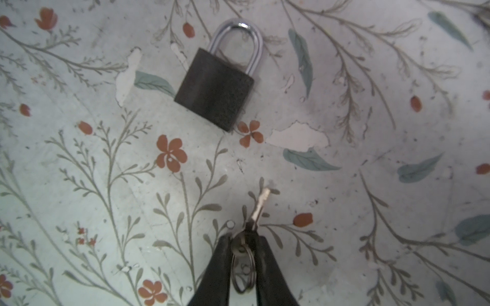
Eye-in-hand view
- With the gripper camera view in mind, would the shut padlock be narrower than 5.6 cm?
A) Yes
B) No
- A)
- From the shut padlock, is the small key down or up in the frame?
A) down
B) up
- A)
